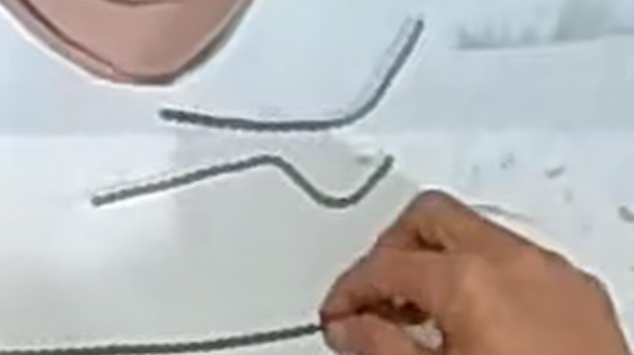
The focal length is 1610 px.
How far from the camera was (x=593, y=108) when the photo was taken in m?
0.707

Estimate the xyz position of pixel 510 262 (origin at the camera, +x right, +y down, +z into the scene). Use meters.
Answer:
(0.074, 0.033, 0.619)

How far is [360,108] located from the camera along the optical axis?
692 millimetres

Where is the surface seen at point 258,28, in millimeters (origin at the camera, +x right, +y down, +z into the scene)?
(-25, -64, 685)

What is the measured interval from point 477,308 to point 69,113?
7.66 inches

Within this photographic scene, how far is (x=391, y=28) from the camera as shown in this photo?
2.291 ft

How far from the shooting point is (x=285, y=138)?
0.685 metres

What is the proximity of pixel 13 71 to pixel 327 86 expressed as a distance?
13.3 centimetres

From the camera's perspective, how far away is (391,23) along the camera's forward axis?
699 mm

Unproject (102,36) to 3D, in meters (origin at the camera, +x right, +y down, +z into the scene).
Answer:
(-0.090, -0.060, 0.675)

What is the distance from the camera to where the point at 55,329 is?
669mm

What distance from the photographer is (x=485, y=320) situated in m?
0.600

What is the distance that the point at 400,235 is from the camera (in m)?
0.663

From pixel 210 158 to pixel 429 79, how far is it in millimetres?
101

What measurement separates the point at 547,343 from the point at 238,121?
0.546 ft

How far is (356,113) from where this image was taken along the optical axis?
0.691m

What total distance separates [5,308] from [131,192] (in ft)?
0.237
